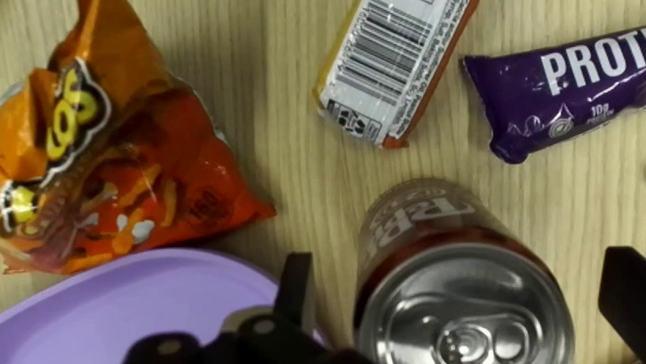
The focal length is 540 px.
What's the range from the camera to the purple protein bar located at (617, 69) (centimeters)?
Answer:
about 19.5 cm
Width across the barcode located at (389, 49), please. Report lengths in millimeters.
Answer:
about 25 mm
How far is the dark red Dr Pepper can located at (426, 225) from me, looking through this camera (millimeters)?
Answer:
about 160 mm
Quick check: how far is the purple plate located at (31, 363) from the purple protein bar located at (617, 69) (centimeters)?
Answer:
about 28.0 cm
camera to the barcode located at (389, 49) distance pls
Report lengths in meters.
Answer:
about 0.194 m
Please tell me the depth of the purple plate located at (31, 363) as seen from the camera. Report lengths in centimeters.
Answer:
about 25.0 cm
